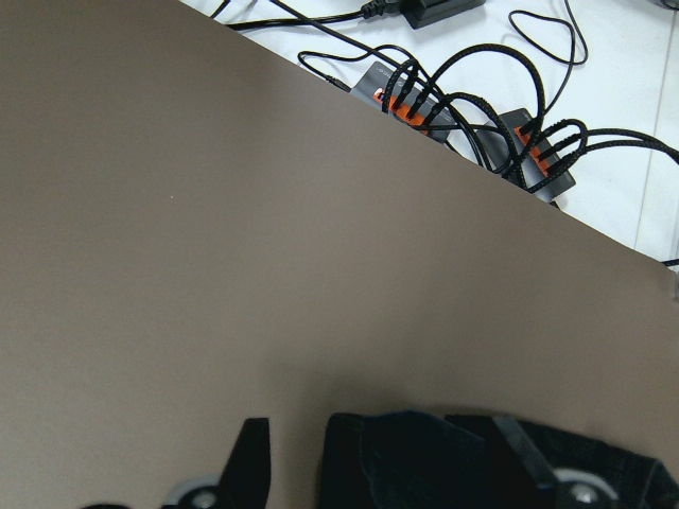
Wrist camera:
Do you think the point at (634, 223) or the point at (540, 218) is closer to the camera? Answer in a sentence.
Between the point at (540, 218) and the point at (634, 223), the nearer to the camera turns out to be the point at (540, 218).

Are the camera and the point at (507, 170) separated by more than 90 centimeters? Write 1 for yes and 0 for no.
0

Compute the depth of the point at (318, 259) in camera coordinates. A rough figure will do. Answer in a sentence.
The camera is separated from the point at (318, 259) by 32 centimeters.

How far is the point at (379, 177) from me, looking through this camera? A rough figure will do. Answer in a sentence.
The depth at the point at (379, 177) is 36 centimeters.

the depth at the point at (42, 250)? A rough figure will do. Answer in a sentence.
From where the picture was taken, the point at (42, 250) is about 28 centimeters away.

